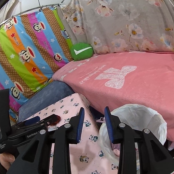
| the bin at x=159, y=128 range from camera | 0.169 m |
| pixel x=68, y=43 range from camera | 1.151 m |
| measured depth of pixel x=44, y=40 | 0.879 m |
